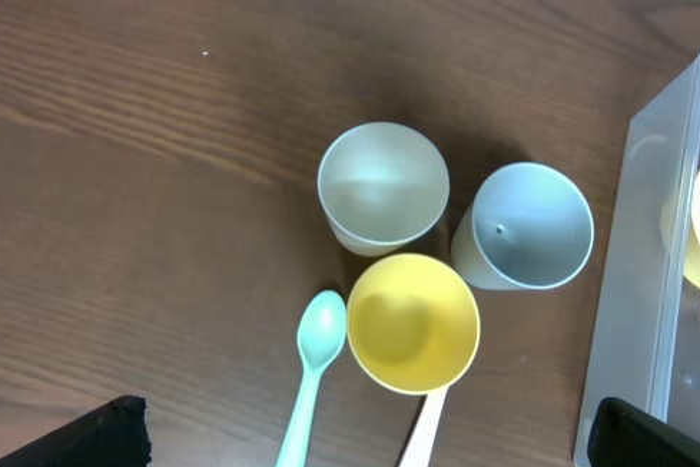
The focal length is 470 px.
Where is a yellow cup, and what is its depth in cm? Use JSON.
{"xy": [411, 305], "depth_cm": 33.5}
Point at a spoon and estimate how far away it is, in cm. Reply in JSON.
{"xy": [322, 327], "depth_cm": 32.7}
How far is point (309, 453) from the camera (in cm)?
31.7
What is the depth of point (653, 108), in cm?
35.5
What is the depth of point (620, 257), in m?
0.344
